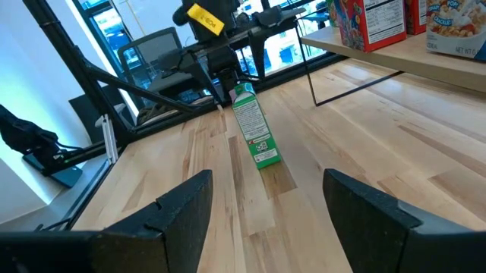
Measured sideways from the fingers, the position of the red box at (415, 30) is 0.162 meters right.
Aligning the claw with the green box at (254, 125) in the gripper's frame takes 0.002 meters left and 0.057 meters down.
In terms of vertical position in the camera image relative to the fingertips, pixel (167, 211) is further down.
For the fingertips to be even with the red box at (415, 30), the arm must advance 0.179 meters.
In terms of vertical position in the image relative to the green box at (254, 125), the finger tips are further down.
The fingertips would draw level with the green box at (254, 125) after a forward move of 0.253 meters.
